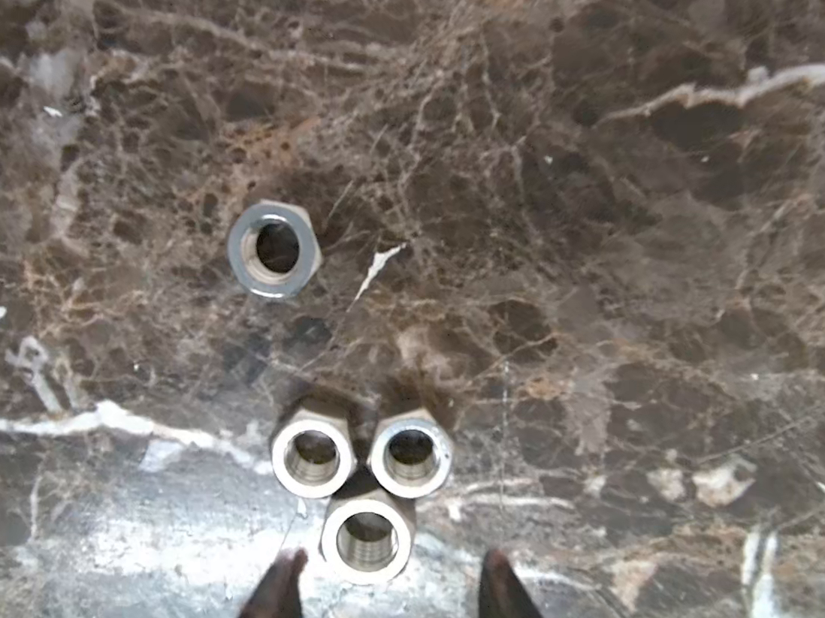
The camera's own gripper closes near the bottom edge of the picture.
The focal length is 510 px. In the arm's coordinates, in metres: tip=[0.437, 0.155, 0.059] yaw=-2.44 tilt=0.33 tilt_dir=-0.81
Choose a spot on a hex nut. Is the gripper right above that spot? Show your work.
Hex nut: at (311, 448)
Going straight down, the gripper lands at: (392, 490)
Gap right in the image ≈ -0.023 m
Gap up in the image ≈ 0.007 m
Image right, in the arm's axes = (cos(yaw), sin(yaw)) = (cos(-2.44), sin(-2.44)) = (-0.764, -0.645)
Image up, in the arm's axes = (-sin(yaw), cos(yaw)) = (0.645, -0.764)
Move = gap right * image right + gap up * image up = -0.023 * (-0.764, -0.645) + 0.007 * (0.645, -0.764) = (0.022, 0.009) m
Goal = tip + move = (0.437, 0.155) + (0.022, 0.009) = (0.459, 0.164) m
Distance to move = sqrt(0.022^2 + 0.009^2) = 0.024 m
Lined up (within 0.02 m)? 0.024 >= 0.02, so no
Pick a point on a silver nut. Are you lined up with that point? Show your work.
Silver nut: at (271, 233)
Going straight down, the gripper lands at: (392, 490)
Gap right in the image ≈ -0.032 m
Gap up in the image ≈ 0.061 m
Image right, in the arm's axes = (cos(yaw), sin(yaw)) = (cos(-2.44), sin(-2.44)) = (-0.764, -0.645)
Image up, in the arm's axes = (-sin(yaw), cos(yaw)) = (0.645, -0.764)
Move = gap right * image right + gap up * image up = -0.032 * (-0.764, -0.645) + 0.061 * (0.645, -0.764) = (0.064, -0.026) m
Goal = tip + move = (0.437, 0.155) + (0.064, -0.026) = (0.501, 0.129) m
Distance to move = sqrt(0.064^2 + (-0.026)^2) = 0.069 m
Lined up (within 0.02 m)? 0.069 >= 0.02, so no
